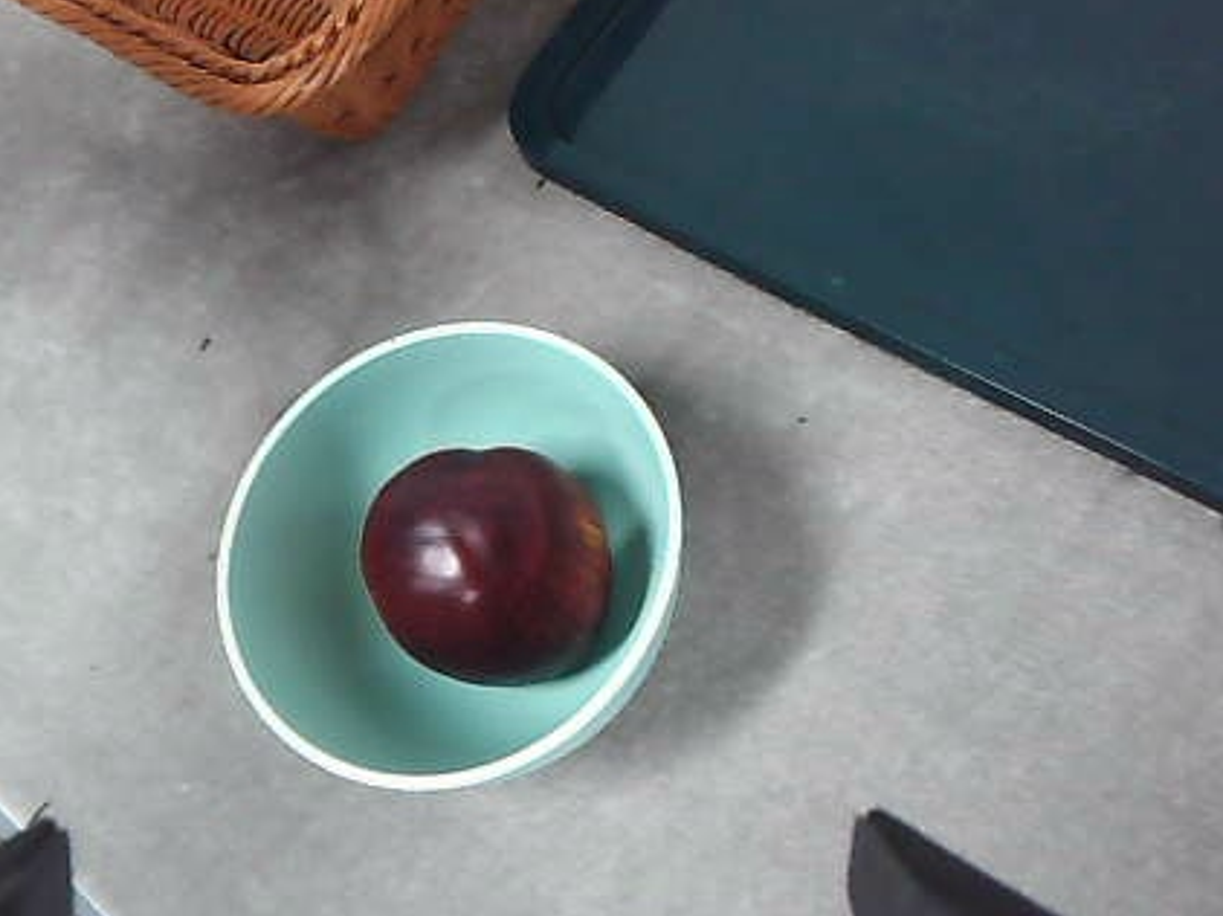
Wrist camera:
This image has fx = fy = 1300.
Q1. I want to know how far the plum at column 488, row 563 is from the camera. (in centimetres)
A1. The estimated depth of the plum at column 488, row 563 from the camera is 30.4 centimetres.

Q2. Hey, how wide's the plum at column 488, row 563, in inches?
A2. Width-wise, the plum at column 488, row 563 comes in at 2.5 inches.

